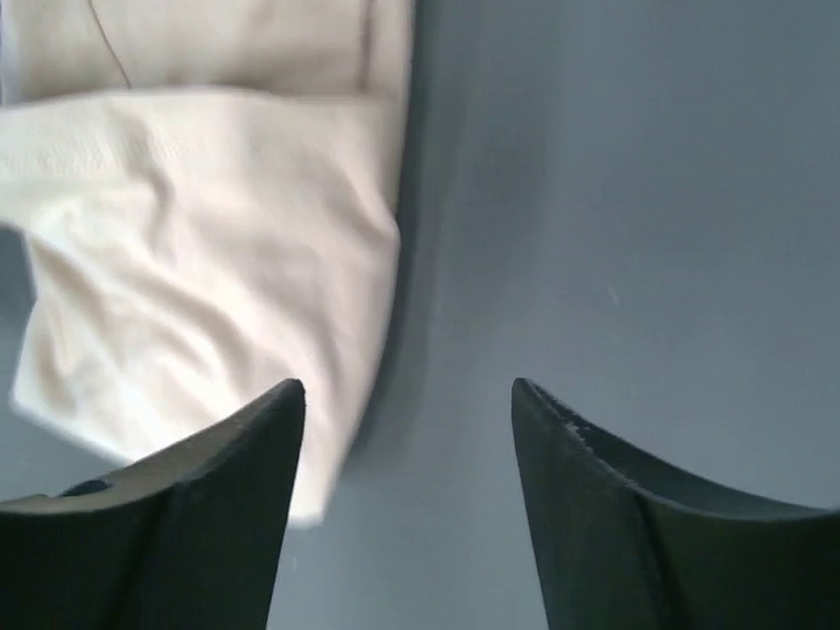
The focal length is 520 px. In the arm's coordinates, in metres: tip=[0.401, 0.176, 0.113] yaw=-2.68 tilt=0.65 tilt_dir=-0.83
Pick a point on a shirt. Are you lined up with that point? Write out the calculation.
Shirt: at (197, 289)
Going straight down, the gripper lands at: (452, 309)
Offset right in the picture ≈ -0.105 m
Offset up in the picture ≈ 0.014 m
Picture right, in the arm's axes = (cos(yaw), sin(yaw)) = (cos(-2.68), sin(-2.68)) = (-0.895, -0.445)
Picture up, in the arm's axes = (-sin(yaw), cos(yaw)) = (0.445, -0.895)
Move = offset right × picture right + offset up × picture up = -0.105 × (-0.895, -0.445) + 0.014 × (0.445, -0.895) = (0.100, 0.034) m
New position = tip + move = (0.401, 0.176) + (0.100, 0.034) = (0.501, 0.210) m
Distance to move = √(0.100² + 0.034²) = 0.106 m
Lined up (within 0.02 m)? 0.106 ≥ 0.02, so no
